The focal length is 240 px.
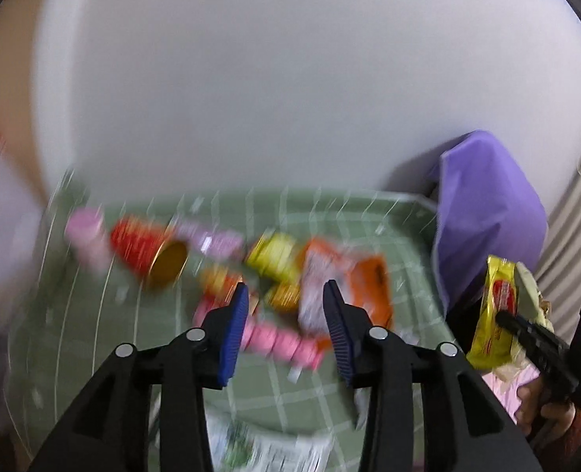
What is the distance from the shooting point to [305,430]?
0.539 ft

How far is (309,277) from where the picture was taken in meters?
0.244

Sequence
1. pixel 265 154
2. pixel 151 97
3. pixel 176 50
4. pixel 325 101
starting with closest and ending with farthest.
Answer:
pixel 176 50, pixel 151 97, pixel 325 101, pixel 265 154

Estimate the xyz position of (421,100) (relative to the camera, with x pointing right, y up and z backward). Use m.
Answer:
(0.193, 0.196, -0.274)

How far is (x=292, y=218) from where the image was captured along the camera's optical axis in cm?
32.7

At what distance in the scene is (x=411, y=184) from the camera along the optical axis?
15.55 inches

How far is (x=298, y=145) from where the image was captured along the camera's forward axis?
0.299 m

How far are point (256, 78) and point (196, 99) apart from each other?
0.232ft

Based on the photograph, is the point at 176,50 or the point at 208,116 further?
the point at 208,116

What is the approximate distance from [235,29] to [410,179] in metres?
0.360

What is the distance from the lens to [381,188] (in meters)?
0.387

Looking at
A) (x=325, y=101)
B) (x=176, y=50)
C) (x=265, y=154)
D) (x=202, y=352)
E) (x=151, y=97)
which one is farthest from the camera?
(x=265, y=154)

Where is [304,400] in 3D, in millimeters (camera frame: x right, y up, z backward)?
(14, -154, -187)

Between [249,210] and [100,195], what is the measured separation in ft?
0.744

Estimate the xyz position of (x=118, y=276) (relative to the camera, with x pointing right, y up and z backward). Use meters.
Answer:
(-0.182, -0.044, -0.206)

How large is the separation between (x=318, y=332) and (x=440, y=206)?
0.845ft

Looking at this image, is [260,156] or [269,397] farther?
[260,156]

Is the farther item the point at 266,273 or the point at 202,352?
the point at 266,273

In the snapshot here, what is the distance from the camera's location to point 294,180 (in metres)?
0.336

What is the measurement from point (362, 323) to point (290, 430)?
0.160m

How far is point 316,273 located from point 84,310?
0.245 m

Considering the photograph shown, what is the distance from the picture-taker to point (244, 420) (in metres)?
0.158

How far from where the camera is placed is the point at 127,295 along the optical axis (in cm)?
19.7
